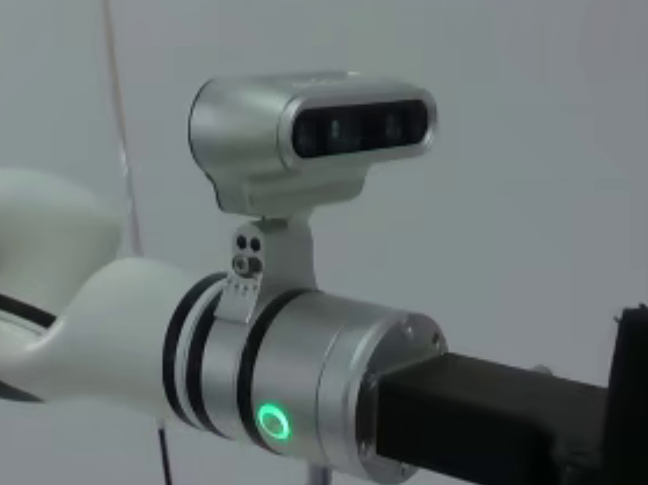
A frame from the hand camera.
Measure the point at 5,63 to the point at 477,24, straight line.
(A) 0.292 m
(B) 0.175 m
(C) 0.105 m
(A) 0.292 m
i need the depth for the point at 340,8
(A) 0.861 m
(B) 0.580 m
(A) 0.861 m
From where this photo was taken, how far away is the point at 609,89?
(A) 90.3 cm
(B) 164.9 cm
(A) 90.3 cm
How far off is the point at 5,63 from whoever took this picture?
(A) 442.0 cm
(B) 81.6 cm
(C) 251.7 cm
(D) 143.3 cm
(B) 81.6 cm
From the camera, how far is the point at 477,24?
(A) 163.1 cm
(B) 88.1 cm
(B) 88.1 cm
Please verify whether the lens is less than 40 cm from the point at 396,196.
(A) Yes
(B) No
(B) No
